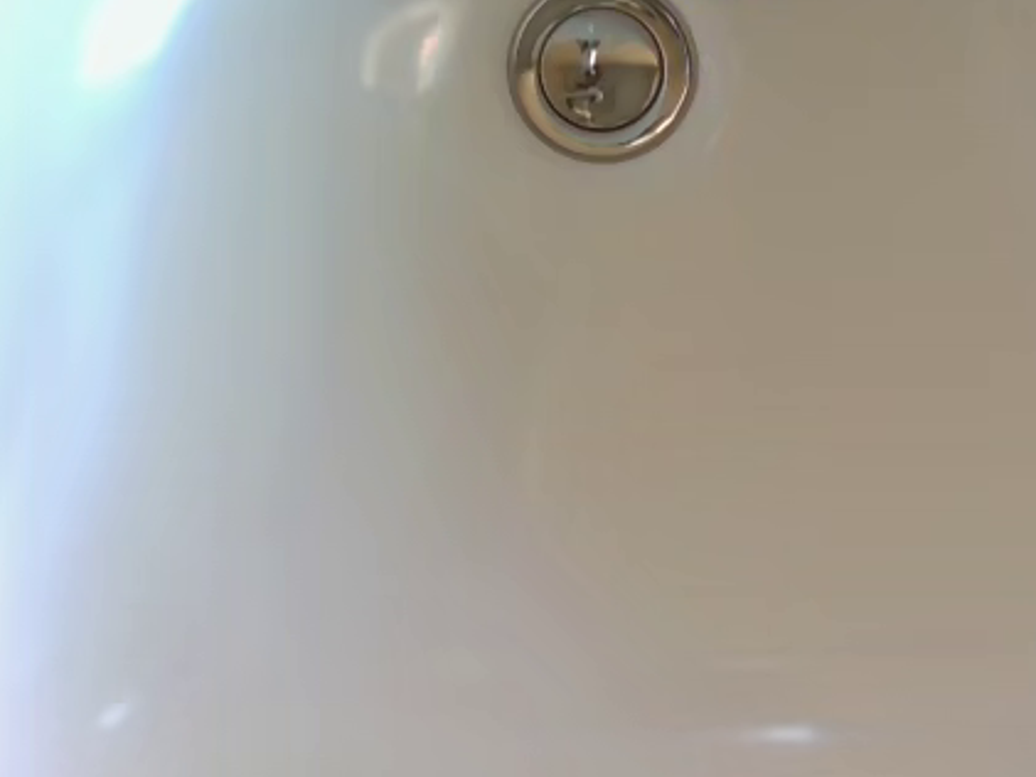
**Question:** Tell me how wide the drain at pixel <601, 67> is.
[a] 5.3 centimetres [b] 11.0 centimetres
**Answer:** [a]

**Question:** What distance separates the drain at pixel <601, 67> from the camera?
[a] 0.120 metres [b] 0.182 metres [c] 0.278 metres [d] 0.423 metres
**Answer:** [d]

